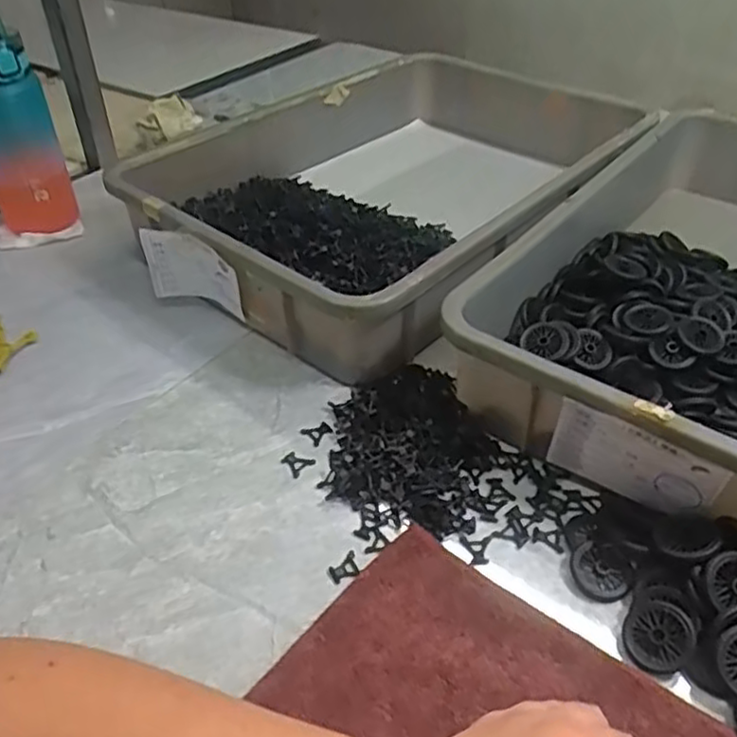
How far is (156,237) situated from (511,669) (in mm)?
451

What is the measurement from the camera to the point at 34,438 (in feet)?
1.807

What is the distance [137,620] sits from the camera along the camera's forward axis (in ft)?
1.393

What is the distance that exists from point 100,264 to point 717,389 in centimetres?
61.3

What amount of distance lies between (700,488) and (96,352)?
505mm

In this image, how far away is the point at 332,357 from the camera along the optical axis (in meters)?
0.590

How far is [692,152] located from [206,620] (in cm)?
71.3

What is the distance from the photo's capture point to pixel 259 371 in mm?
607

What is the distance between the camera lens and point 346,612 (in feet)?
1.364

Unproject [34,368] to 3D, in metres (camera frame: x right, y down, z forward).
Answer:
(-0.301, 0.000, 0.623)

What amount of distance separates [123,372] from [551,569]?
15.40 inches

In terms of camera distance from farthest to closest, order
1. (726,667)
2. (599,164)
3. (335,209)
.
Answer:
(335,209) > (599,164) > (726,667)

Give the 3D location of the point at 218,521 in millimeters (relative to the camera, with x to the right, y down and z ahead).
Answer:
(-104, 106, 479)

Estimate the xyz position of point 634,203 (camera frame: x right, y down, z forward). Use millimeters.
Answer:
(288, -179, 750)

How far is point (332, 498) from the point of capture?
488mm

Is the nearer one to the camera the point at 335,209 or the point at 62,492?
the point at 62,492

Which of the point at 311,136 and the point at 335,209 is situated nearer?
the point at 335,209

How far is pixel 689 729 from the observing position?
36.4 centimetres

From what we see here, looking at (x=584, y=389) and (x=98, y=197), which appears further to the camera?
(x=98, y=197)

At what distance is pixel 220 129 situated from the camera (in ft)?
2.573

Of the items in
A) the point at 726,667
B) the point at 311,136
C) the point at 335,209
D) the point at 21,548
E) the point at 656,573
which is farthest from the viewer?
the point at 311,136

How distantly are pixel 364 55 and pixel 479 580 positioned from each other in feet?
3.533

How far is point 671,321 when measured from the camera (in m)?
0.563
